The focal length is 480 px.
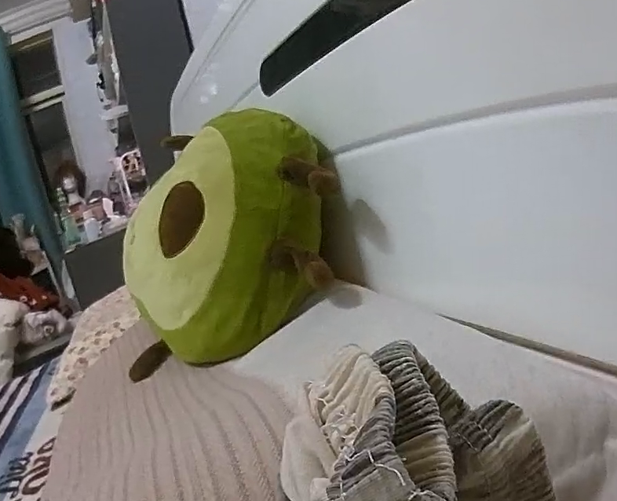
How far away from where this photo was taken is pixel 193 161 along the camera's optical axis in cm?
53.9

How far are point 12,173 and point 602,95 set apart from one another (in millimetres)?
3088

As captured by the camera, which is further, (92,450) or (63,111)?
(63,111)

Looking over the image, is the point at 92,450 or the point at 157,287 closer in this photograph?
the point at 92,450

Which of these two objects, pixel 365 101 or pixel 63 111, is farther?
pixel 63 111

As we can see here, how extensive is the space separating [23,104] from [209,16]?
2175mm

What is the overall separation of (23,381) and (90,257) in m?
0.452

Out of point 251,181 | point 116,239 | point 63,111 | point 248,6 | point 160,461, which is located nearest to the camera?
point 160,461

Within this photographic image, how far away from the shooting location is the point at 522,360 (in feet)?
0.811

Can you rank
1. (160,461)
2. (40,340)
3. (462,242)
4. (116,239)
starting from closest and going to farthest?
(160,461), (462,242), (116,239), (40,340)

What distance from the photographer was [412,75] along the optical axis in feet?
1.211

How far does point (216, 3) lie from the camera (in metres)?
1.190

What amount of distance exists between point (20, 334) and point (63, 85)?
5.952 feet

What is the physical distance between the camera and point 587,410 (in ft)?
0.688

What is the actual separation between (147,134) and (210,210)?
44.47 inches

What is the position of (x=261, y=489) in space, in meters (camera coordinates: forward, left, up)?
(0.205, 0.023, -0.110)

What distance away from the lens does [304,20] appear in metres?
0.518

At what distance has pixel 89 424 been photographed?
0.469 m

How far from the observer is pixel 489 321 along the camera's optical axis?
34.0cm

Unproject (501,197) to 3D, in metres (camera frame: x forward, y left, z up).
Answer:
(0.310, -0.127, 0.041)

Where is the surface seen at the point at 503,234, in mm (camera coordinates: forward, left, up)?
(313, -131, 16)

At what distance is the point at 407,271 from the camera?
43.0 cm

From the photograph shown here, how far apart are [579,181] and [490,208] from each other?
0.266 feet
